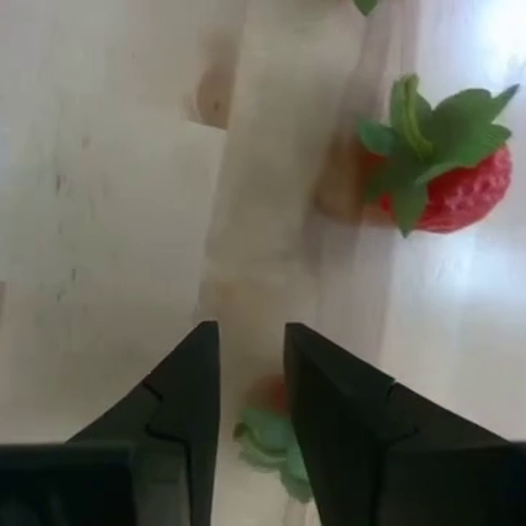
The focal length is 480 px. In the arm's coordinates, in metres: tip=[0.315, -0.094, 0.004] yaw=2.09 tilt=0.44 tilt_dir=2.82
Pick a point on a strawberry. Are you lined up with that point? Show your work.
Strawberry: at (440, 159)
Where the gripper would land: (239, 329)
Gap right in the image ~ 0.036 m
Gap up in the image ~ 0.041 m
Image right, in the arm's axes = (cos(yaw), sin(yaw)) = (cos(2.09), sin(2.09)) = (-0.496, 0.868)
Image up, in the arm's axes = (-sin(yaw), cos(yaw)) = (-0.868, -0.496)
Move = gap right * image right + gap up * image up = 0.036 * (-0.496, 0.868) + 0.041 * (-0.868, -0.496) = (-0.053, 0.011) m
Target = tip + move = (0.315, -0.094) + (-0.053, 0.011) = (0.262, -0.083) m
Distance to move = sqrt((-0.053)**2 + 0.011**2) = 0.054 m
Lined up (within 0.02 m)? 0.054 >= 0.02, so no
